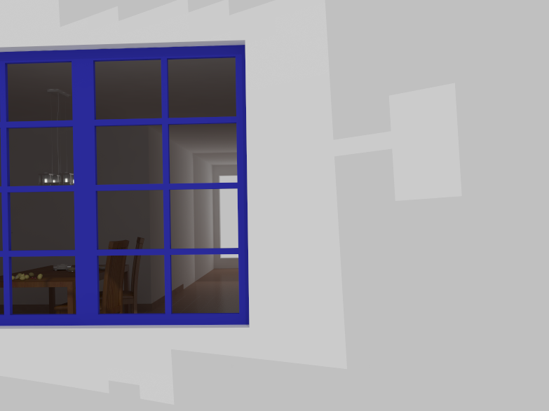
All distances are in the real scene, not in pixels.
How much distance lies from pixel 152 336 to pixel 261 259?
68 cm

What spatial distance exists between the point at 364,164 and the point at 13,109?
5197 mm

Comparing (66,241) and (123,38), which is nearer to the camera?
(123,38)

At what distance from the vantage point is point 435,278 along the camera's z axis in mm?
3058

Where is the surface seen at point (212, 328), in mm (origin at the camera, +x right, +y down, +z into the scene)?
(-309, 614, 3088)

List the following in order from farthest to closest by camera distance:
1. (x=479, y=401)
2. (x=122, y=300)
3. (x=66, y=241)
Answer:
(x=66, y=241) → (x=122, y=300) → (x=479, y=401)

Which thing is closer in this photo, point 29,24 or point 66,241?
point 29,24

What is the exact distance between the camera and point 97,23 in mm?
3128

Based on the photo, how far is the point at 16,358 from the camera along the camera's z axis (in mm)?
3116

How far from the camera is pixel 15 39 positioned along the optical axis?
124 inches

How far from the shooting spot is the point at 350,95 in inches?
121

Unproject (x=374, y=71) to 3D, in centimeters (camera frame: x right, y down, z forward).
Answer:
(49, -66, 308)

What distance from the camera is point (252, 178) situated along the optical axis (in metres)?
3.09

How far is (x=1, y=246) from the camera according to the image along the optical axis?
839 cm

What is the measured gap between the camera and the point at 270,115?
3095 millimetres

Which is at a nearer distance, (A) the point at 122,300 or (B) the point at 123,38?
(B) the point at 123,38

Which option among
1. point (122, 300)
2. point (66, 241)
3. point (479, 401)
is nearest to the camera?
point (479, 401)

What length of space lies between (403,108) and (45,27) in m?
1.83

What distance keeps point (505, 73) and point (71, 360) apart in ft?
8.47

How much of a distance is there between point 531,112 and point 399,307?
3.75 feet

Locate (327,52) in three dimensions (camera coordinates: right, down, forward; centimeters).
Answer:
(26, -75, 309)

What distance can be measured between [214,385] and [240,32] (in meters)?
1.77

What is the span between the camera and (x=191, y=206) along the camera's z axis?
11.7 metres
